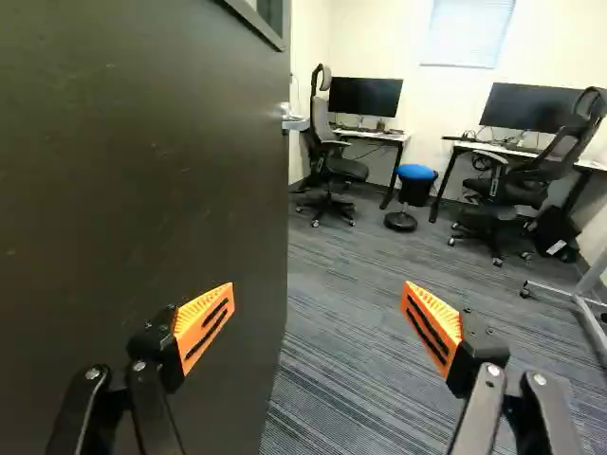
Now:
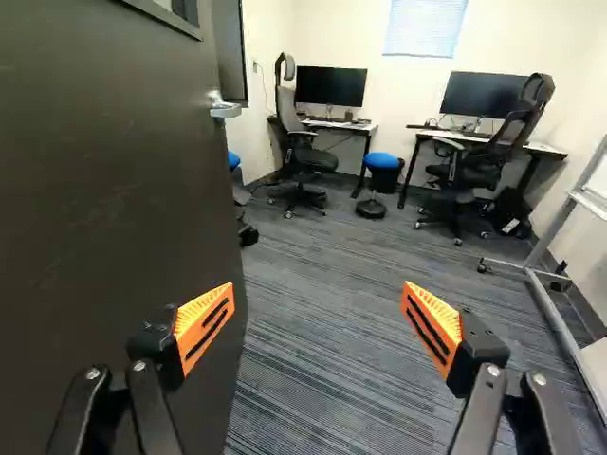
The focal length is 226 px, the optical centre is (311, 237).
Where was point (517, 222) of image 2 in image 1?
[563, 244]
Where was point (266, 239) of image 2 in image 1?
[293, 247]
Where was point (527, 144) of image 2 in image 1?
[577, 161]
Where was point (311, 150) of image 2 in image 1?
[342, 159]
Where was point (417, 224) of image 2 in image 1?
[451, 240]
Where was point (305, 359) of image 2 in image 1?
[333, 379]
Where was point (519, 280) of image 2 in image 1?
[567, 309]
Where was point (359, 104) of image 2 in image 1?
[392, 115]
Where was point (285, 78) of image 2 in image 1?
[321, 88]
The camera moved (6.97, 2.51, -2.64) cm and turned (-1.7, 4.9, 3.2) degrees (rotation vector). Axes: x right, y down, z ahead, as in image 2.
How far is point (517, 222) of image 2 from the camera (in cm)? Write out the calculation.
In image 1: (563, 244)
Lens distortion: too large to triangulate
Depth by eye ≈ 205.4 cm
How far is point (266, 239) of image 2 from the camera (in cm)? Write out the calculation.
In image 1: (293, 247)
Lens distortion: small
Without the rotation = (293, 247) rotated by (1.7, -4.9, -3.2) degrees = (274, 242)
Parallax in x = 274 − 266 = 8 px, too small to triangulate
Depth by eye ≈ 187.3 cm
